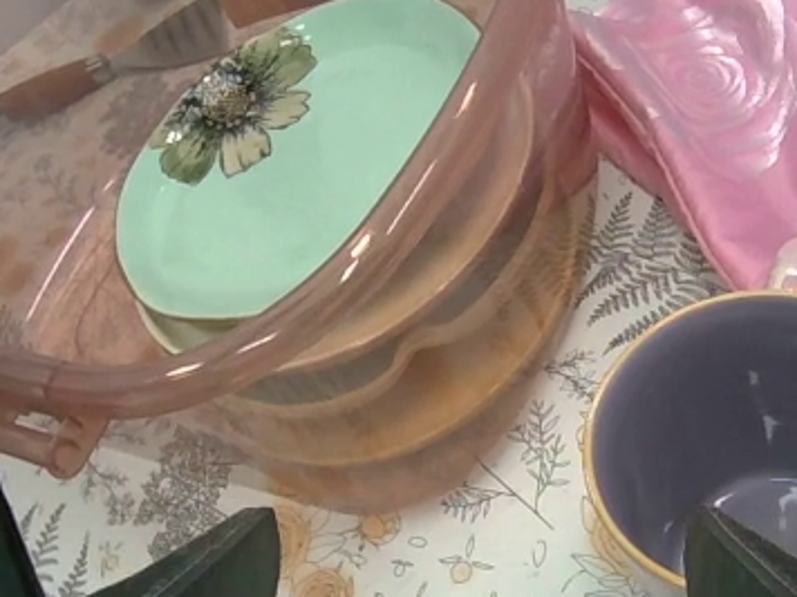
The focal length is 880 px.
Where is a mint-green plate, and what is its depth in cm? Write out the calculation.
Location: (213, 249)
Edges: (141, 299), (440, 0)
Size in the image = √((440 - 141)² + (299 - 0)²) = 423 px
Physical size ≈ 19.8 cm
Depth = focal length × physical size / size in the image = 880 × 19.8 / 423 = 41.2 cm
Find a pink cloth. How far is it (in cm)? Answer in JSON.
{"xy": [751, 95], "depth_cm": 41.4}
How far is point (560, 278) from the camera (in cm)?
39.6
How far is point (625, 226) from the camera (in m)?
0.416
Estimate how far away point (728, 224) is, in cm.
36.0
